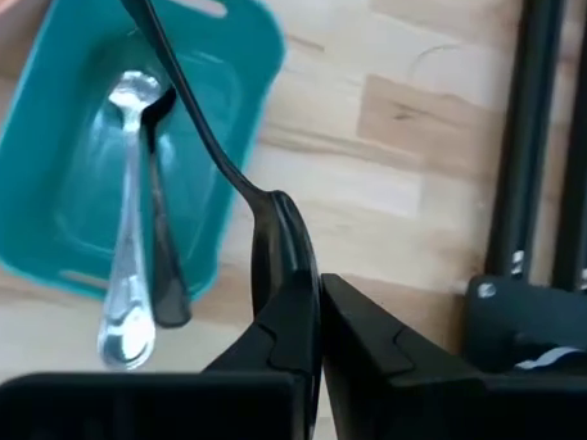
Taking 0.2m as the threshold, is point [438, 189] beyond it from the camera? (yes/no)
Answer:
yes
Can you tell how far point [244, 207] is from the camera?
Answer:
0.252m
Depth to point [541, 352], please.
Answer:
0.258m
